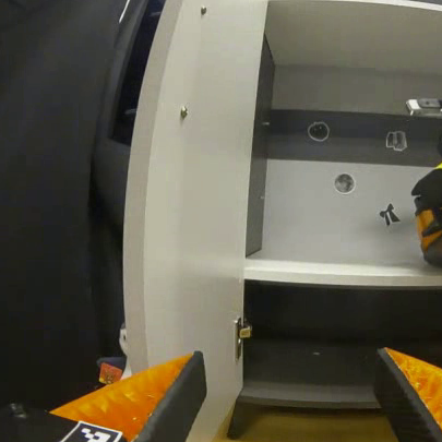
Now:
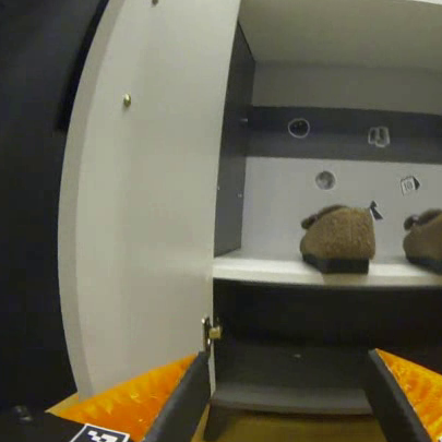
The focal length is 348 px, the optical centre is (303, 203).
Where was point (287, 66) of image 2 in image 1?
[306, 70]
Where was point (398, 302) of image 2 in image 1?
[415, 302]
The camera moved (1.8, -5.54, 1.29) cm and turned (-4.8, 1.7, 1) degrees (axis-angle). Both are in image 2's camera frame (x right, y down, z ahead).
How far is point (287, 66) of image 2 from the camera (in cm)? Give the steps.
Same point in image 1: (306, 70)
Lens distortion: too large to triangulate
Depth ~ 64.2 cm
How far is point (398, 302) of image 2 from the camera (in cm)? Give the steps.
Same point in image 1: (415, 302)
Lens distortion: too large to triangulate
Depth ~ 64.1 cm
